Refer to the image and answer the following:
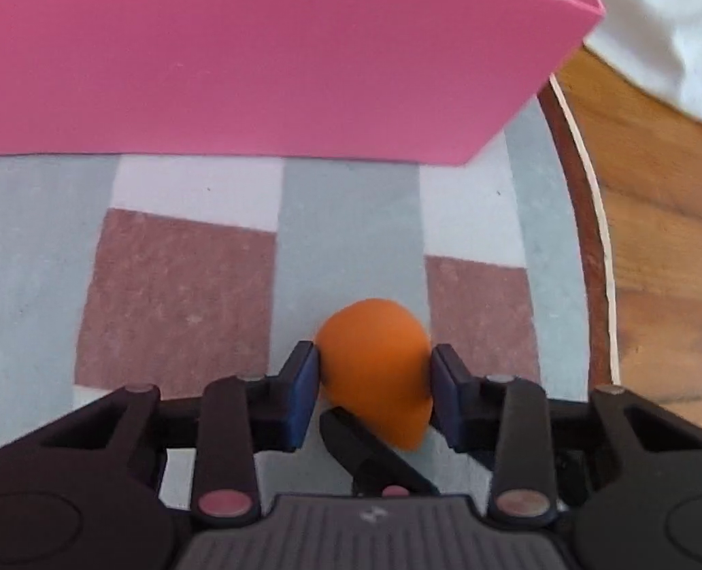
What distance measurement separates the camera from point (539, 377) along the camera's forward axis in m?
0.219

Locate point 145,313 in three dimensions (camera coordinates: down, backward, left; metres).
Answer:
(0.011, -0.174, 0.074)

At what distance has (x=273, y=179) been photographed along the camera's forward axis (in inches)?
8.27

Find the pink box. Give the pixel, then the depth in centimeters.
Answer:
(203, 43), 14.2 centimeters

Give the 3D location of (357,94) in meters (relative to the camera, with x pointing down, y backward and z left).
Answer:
(-0.071, -0.180, -0.002)

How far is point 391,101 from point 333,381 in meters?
0.108

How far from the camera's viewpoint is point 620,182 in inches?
11.85

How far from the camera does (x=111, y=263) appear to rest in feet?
0.574

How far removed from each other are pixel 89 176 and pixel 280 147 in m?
0.081

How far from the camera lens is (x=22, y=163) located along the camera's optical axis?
6.82 inches

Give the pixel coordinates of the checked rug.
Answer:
(26,295)

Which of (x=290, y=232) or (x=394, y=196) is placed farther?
(x=394, y=196)

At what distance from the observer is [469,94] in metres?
0.190

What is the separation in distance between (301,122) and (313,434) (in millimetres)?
119

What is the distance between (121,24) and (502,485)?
0.151 metres

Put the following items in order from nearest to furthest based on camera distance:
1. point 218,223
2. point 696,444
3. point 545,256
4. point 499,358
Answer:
1. point 696,444
2. point 218,223
3. point 499,358
4. point 545,256

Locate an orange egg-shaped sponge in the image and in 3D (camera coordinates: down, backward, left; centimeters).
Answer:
[376, 363], at (2.4, -15.1, -0.8)

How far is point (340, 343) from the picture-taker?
6.14 inches

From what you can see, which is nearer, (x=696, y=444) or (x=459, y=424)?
(x=696, y=444)

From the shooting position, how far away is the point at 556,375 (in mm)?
223
